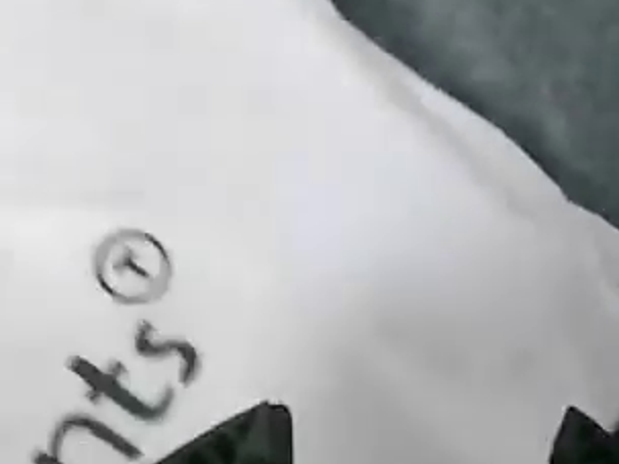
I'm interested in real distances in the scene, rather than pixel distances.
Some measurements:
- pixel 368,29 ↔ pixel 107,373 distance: 77 millimeters
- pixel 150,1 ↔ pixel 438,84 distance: 53 millimeters
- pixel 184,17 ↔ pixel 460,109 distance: 52 millimeters
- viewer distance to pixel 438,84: 169 millimeters
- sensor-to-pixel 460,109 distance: 171 millimeters
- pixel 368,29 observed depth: 166 millimeters
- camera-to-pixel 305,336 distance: 170 millimeters
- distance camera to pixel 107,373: 165 millimeters
